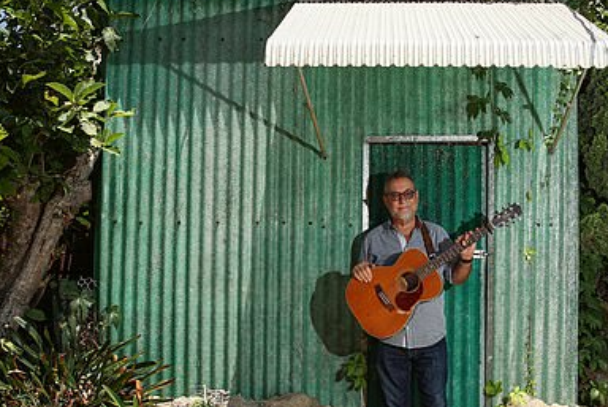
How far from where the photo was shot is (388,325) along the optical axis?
19.0 ft

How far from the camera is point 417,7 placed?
20.1 ft

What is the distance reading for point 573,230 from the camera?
634 centimetres

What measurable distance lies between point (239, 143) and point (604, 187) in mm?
3052

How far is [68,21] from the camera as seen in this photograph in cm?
574

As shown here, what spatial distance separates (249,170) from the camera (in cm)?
652

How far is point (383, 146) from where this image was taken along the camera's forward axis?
254 inches

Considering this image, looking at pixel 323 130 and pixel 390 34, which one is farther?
pixel 323 130

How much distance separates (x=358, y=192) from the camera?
640 cm

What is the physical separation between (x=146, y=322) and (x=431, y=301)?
219 centimetres

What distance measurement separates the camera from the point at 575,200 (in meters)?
6.38

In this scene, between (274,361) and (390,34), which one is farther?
(274,361)

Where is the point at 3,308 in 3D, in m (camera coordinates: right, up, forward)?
(-2.18, -0.76, 6.29)

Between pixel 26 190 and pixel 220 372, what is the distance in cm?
194

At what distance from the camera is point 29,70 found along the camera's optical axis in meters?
5.94

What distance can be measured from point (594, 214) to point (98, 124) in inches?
158

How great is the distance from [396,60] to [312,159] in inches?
58.3

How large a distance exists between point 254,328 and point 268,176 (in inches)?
45.7

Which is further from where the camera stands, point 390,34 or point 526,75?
point 526,75

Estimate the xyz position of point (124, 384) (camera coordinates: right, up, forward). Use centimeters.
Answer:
(-124, -125, 591)

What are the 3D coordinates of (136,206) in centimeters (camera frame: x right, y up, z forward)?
(-127, -3, 658)
